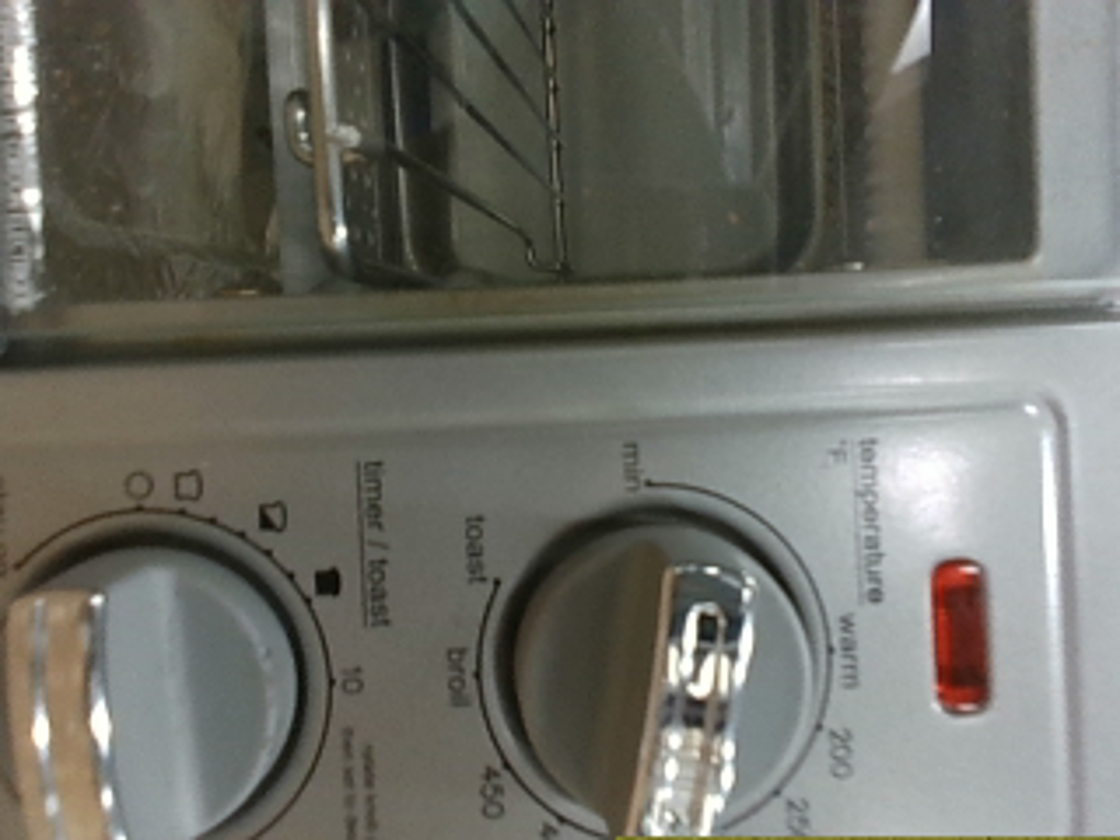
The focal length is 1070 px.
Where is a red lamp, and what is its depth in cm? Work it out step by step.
Location: (953, 652)
Edges: (960, 558), (960, 715)
Apparent size = 715 - 558 = 157 px
Actual size ≈ 2.0 cm
Depth = focal length · actual size / apparent size = 1070 · 2.0 / 157 = 13.6 cm
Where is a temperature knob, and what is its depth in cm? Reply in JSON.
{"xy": [684, 673], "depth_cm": 10.9}
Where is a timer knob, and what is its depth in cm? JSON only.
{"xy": [131, 691], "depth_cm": 11.6}
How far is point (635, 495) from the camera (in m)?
0.131
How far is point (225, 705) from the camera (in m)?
0.124
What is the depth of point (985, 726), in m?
0.136
